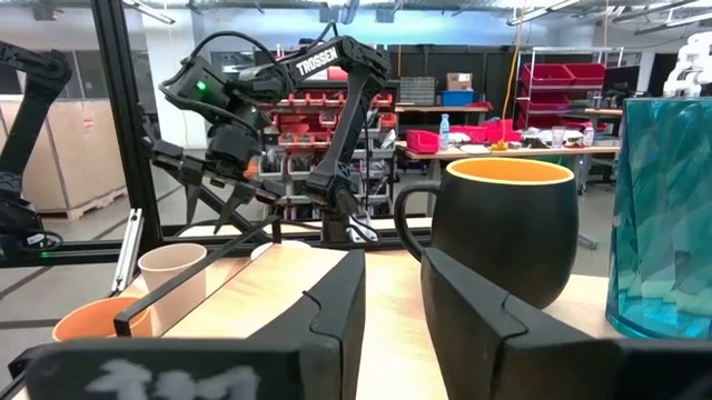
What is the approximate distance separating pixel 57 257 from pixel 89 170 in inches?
135.36

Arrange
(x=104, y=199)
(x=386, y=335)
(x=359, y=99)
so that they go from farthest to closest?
1. (x=104, y=199)
2. (x=359, y=99)
3. (x=386, y=335)

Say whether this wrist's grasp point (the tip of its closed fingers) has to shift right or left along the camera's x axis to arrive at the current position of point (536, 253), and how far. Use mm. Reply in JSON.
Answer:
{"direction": "right", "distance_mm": 103}

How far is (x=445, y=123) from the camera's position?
237.7 cm

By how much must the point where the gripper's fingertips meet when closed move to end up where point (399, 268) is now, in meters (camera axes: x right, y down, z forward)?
(0.030, 0.047, 0.238)

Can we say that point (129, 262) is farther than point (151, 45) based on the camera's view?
No

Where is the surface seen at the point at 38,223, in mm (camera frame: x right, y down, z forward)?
(-619, 45, 689)

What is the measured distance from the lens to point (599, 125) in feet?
12.37

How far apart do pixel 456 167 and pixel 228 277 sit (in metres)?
0.49

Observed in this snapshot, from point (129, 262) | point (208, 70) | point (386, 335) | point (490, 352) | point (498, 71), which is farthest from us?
point (498, 71)

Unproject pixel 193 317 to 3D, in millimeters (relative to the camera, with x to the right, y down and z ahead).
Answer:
(-125, 88, 270)

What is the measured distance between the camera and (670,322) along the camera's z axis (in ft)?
0.76

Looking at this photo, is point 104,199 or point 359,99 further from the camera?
point 104,199

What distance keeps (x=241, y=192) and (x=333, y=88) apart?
5.801 ft

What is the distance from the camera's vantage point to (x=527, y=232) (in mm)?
224

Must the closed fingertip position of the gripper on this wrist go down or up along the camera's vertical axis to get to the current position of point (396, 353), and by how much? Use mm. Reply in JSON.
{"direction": "down", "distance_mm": 81}

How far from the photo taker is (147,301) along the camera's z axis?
9.08 inches

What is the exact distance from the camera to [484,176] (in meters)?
0.29

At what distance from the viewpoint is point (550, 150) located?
7.906 ft

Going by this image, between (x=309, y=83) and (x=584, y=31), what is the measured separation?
4401 millimetres

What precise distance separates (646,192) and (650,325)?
90mm

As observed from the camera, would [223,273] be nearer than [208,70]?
No

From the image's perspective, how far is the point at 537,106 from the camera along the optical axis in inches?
164.08

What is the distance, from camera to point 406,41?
461.8 cm

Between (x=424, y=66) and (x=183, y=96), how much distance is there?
178.86 inches

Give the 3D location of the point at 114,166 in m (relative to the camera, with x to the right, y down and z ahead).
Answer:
(-2.539, -0.362, 3.709)

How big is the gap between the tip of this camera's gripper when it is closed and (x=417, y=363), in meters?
0.14
